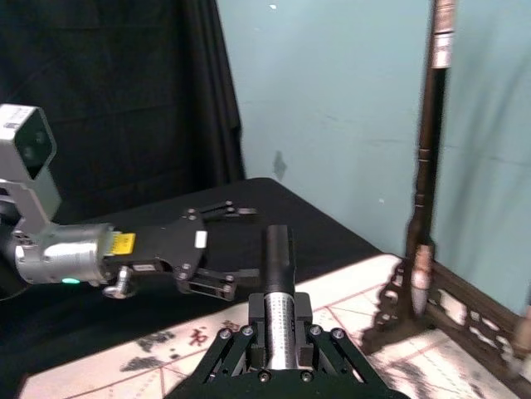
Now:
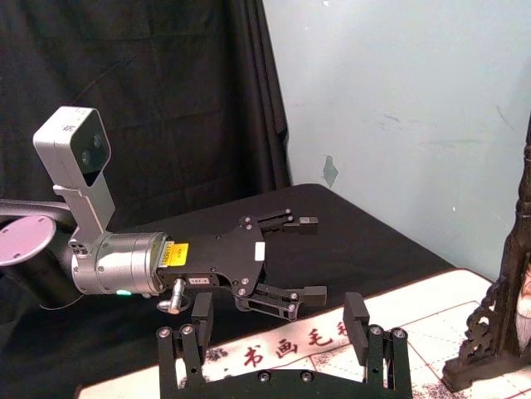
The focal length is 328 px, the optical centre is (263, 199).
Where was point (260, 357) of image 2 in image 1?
[204, 337]
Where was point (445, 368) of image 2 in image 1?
[363, 337]
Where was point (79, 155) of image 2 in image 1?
[22, 150]
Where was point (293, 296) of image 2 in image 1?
[229, 278]
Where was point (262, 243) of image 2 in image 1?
[203, 232]
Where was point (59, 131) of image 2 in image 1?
[2, 128]
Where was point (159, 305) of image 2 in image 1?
[105, 291]
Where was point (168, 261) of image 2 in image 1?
[115, 250]
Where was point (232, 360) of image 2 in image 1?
[179, 341]
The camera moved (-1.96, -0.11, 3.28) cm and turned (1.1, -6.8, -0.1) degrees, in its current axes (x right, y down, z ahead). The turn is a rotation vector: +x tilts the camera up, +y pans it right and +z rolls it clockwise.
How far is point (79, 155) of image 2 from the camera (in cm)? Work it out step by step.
Match in image 1: (22, 150)
Lens distortion: small
Corrected for the turn = (22, 150) rotated by (-1.1, 6.8, 0.1) degrees = (78, 159)
Parallax in y = 159 - 155 = 4 px, too small to triangulate
Estimated depth ~ 20.7 cm
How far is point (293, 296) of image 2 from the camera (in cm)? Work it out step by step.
Match in image 1: (229, 278)
Lens distortion: small
Corrected for the turn = (229, 278) rotated by (-1.1, 6.8, 0.1) degrees = (268, 284)
Parallax in x = 268 - 293 = -25 px
Pixels from centre = 268 - 263 = 5 px
Depth = (focal length * move right - pixels from centre * move ahead) / parallax = (328 * (-1.96) - 5 * 3.28) / (-25) = (-642.88 - 16.4) / (-25) = -659.28 / (-25) = 26.4 cm
